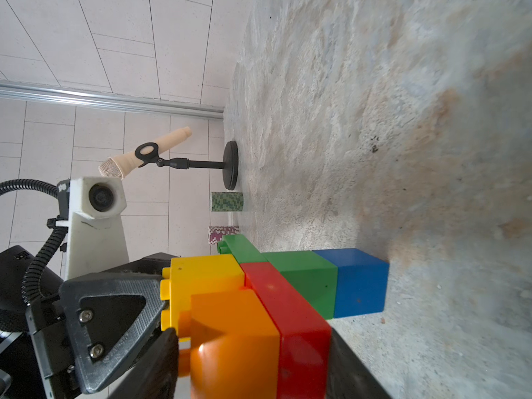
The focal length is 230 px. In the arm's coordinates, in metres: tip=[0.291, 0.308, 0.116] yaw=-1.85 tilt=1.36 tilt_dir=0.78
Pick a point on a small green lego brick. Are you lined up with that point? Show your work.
Small green lego brick: pixel (308, 271)
Where the gripper would land if lowered vertically: (447, 313)
Offset right in the picture ≈ -0.039 m
Offset up in the picture ≈ 0.013 m
Picture right, in the arm's axes = (cos(yaw), sin(yaw)) = (cos(-1.85), sin(-1.85)) = (-0.276, -0.961)
Picture up, in the arm's axes = (-sin(yaw), cos(yaw)) = (0.961, -0.276)
Move = offset right × picture right + offset up × picture up = -0.039 × (-0.276, -0.961) + 0.013 × (0.961, -0.276) = (0.023, 0.034) m
Target = tip + move = (0.291, 0.308) + (0.023, 0.034) = (0.314, 0.342) m
Distance to move = √(0.023² + 0.034²) = 0.041 m
Lined up (within 0.02 m)? 0.041 ≥ 0.02, so no
